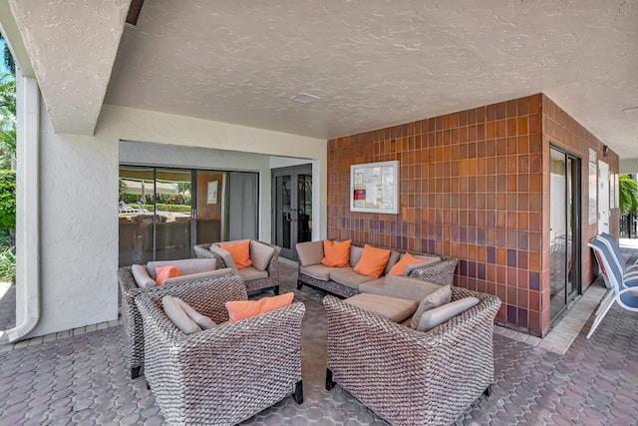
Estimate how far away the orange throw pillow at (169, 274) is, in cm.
291.2
